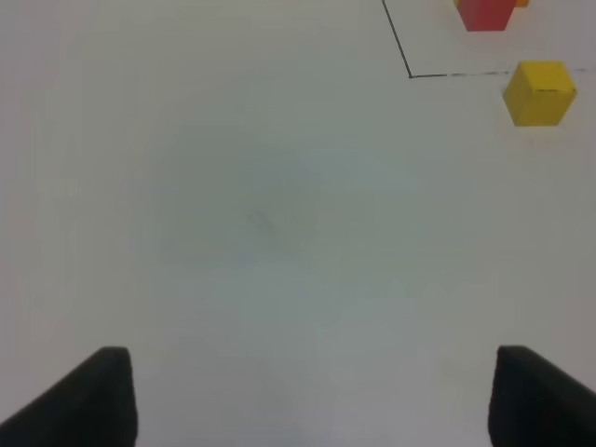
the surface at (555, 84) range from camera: 469 mm
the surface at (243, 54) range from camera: 529 mm
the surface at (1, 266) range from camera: 389 mm
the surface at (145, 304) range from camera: 380 mm
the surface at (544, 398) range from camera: 102 mm
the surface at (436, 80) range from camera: 526 mm
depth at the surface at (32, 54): 510 mm
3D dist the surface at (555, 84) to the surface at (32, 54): 453 mm
